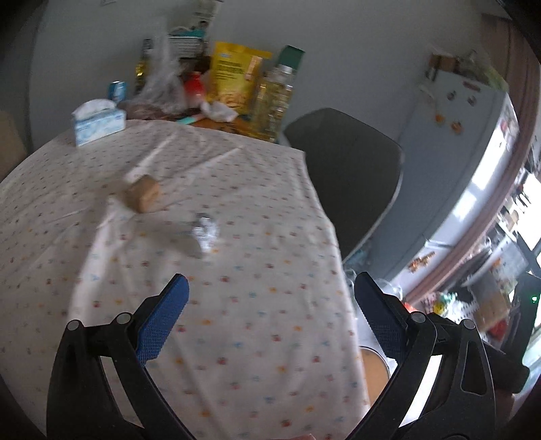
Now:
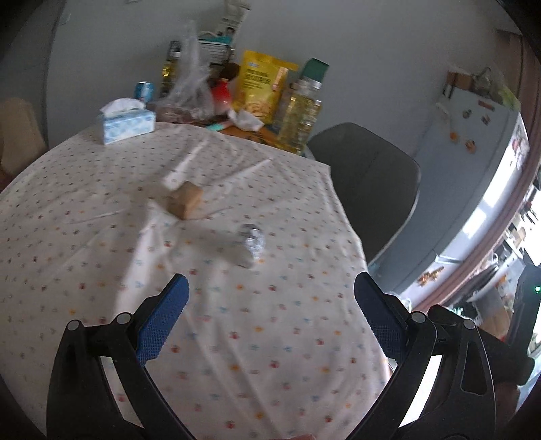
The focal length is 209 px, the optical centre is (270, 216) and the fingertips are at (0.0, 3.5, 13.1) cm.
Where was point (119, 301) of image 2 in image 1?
[75, 293]
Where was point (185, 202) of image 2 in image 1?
[140, 196]
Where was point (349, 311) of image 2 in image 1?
[313, 303]
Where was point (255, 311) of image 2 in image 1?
[204, 304]
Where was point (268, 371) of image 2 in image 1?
[215, 368]
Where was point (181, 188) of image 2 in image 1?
[139, 182]
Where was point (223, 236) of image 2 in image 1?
[177, 227]
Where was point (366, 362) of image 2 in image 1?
[333, 361]
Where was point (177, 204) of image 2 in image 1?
[134, 198]
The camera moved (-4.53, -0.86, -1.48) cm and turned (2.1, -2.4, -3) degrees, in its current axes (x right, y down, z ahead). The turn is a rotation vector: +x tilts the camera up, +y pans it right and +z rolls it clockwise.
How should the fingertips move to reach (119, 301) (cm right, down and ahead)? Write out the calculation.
Match in image 1: (75, 293)
Lens distortion: too large to triangulate
Depth by eye ≈ 14.0 cm
Right of the camera ≈ -13.7 cm
Down from the camera ≈ 7.6 cm
Offset = (right, down, depth) − fingertips = (-13.7, 7.6, 14.0) − (0.0, 3.5, 13.1) = (-13.7, 4.1, 0.9) cm
Between the fingers? no
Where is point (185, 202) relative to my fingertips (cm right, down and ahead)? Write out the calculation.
Match in image 1: (140, 196)
Lens distortion: too large to triangulate
Depth by eye ≈ 24.5 cm
Right of the camera ≈ -10.6 cm
Down from the camera ≈ -1.7 cm
Offset = (right, down, depth) − fingertips = (-10.6, -1.7, 24.5) − (0.0, 3.5, 13.1) = (-10.6, -5.2, 11.4) cm
Between the fingers? no
